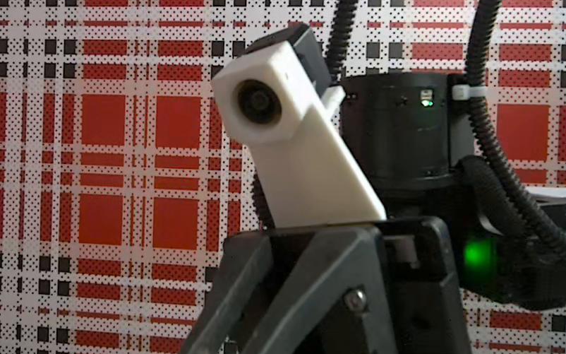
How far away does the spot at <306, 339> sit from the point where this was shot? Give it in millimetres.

197 millimeters from the camera.

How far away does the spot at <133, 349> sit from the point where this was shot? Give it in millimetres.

716 millimeters from the camera.

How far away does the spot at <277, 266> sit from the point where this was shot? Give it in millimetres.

203 millimeters from the camera.

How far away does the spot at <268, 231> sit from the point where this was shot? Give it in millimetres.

215 millimeters from the camera.

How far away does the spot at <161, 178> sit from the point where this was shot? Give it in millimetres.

691 millimeters from the camera.

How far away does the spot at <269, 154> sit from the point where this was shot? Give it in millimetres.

208 millimeters from the camera.

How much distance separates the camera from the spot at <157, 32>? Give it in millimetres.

I'd estimate 666 millimeters.

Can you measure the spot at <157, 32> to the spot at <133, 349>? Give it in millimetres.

roughly 444 millimeters

